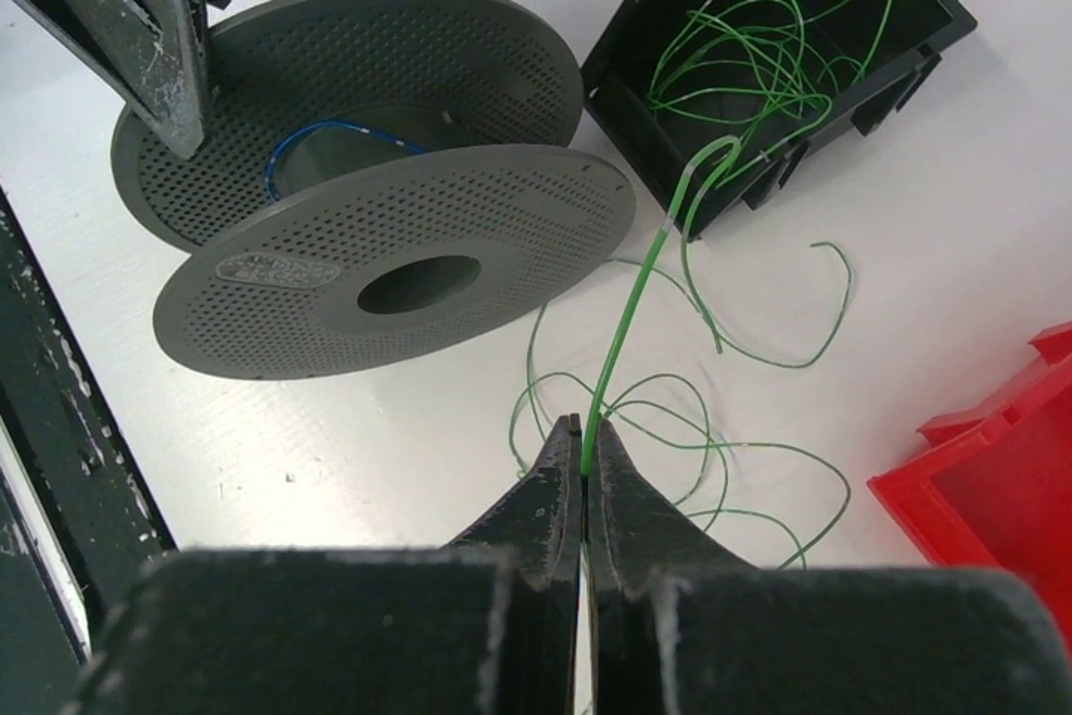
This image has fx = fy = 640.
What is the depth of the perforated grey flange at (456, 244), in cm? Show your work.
Actual size ≈ 17.7 cm
Edges: (154, 327), (633, 196)
Size in the image = sqrt((633 - 154)^2 + (327 - 196)^2) = 497 px
Distance = focal length * actual size / size in the image = 640 * 17.7 / 497 = 22.8 cm
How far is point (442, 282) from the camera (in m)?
0.280
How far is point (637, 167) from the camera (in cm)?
37.1
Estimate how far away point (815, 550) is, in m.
0.353
